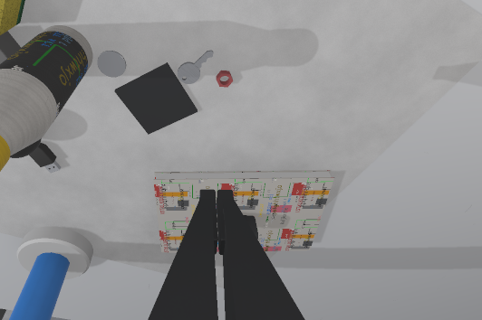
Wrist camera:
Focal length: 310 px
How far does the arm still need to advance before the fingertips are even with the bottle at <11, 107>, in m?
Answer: Approx. 0.030 metres.
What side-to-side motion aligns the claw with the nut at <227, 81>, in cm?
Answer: That's 1.6 centimetres right.
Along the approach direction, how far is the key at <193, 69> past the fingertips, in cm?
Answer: Roughly 13.8 centimetres.
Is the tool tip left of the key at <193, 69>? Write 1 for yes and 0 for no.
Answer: 0
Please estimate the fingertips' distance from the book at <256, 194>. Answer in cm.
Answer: Around 20.0 centimetres to the book at <256, 194>.
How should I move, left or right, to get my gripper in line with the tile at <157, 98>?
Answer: Should be left.
